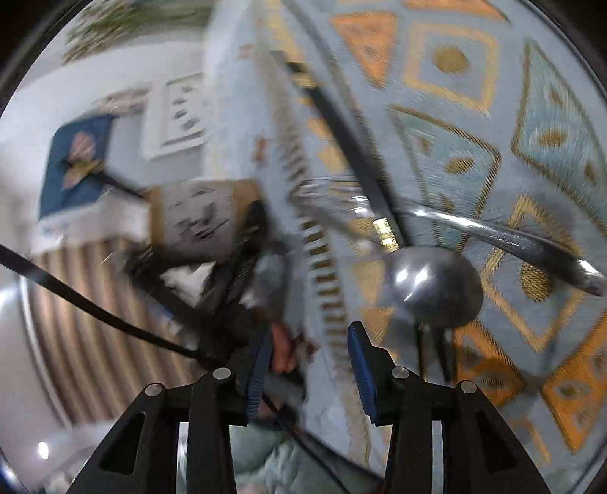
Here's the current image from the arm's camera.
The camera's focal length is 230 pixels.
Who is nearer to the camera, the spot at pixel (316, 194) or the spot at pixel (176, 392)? The spot at pixel (176, 392)
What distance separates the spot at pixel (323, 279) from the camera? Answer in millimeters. 186 millimeters
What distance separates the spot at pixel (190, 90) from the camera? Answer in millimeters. 525 millimeters
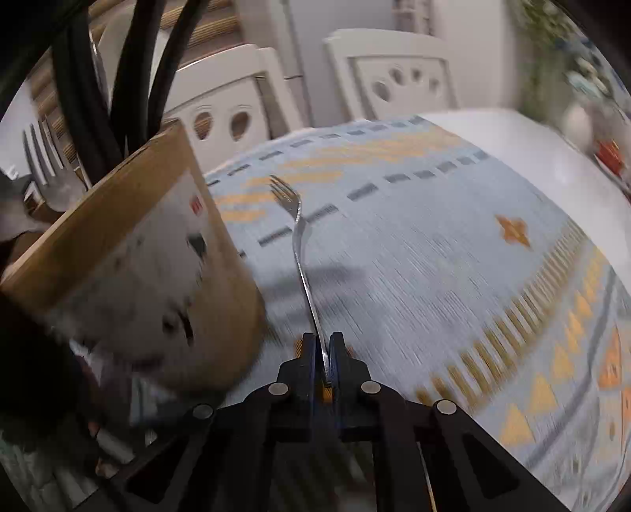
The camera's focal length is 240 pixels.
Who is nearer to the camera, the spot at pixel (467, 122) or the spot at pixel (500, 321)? The spot at pixel (500, 321)
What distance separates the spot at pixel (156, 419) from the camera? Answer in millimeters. 110 millimeters
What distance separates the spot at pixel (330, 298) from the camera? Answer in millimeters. 144 millimeters
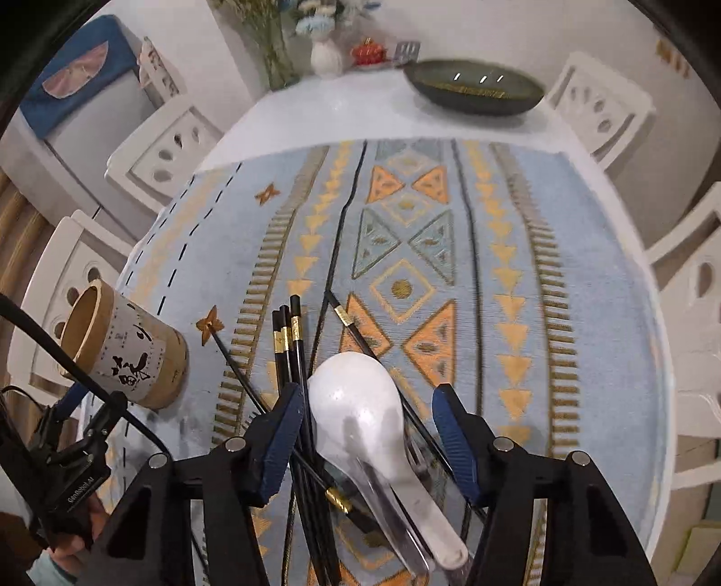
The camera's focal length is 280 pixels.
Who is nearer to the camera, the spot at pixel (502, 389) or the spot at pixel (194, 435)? The spot at pixel (502, 389)
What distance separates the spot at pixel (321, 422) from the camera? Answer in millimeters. 188 millimeters
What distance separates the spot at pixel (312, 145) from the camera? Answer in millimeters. 390 millimeters
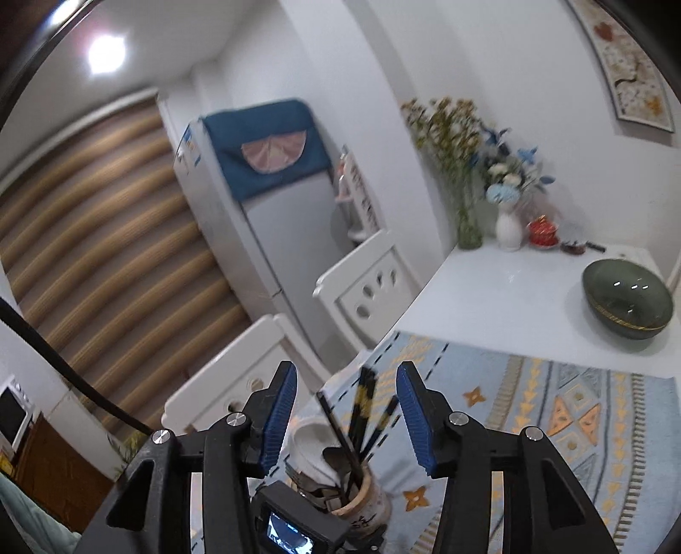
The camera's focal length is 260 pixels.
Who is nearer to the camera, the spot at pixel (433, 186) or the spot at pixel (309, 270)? The spot at pixel (433, 186)
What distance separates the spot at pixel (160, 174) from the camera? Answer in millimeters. 1119 millimeters
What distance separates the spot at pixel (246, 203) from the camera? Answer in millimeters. 913 millimeters
